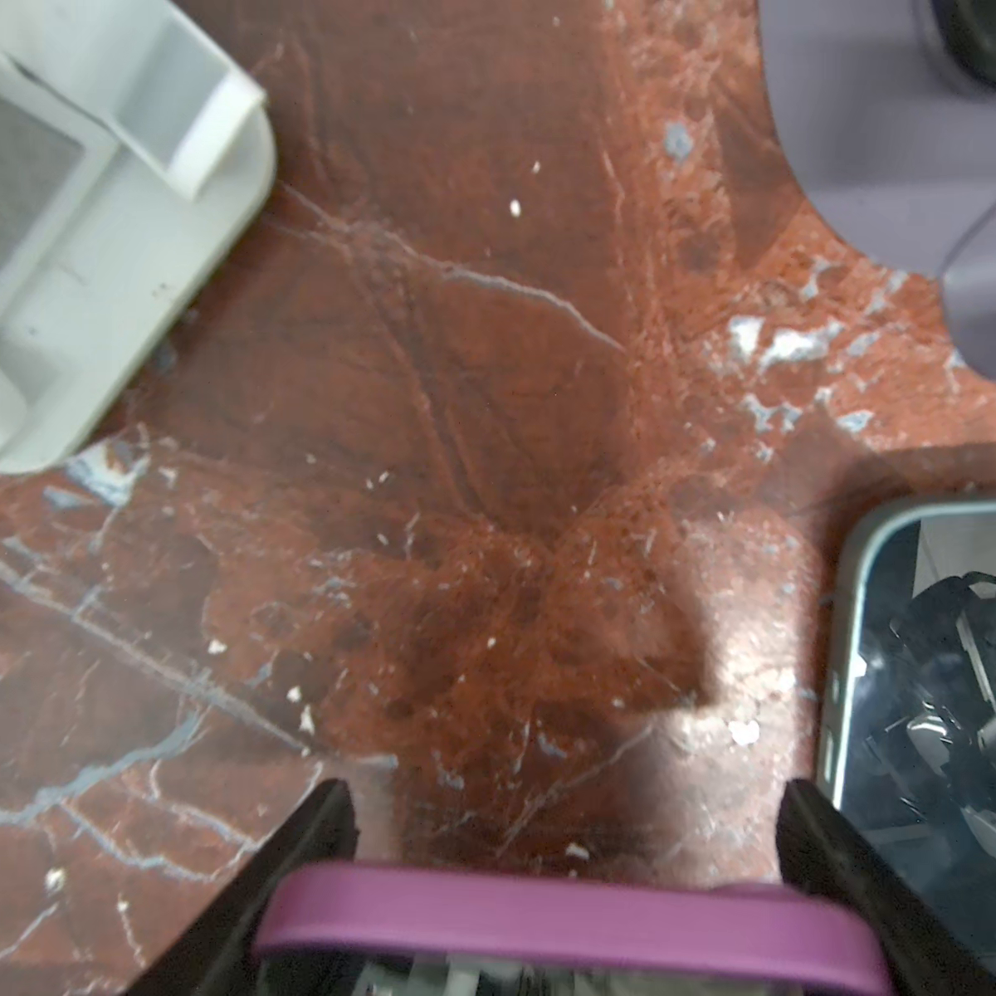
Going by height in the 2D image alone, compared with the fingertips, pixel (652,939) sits lower.
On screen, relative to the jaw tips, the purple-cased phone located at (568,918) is lower.
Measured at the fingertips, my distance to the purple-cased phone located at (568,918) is 3.7 cm.
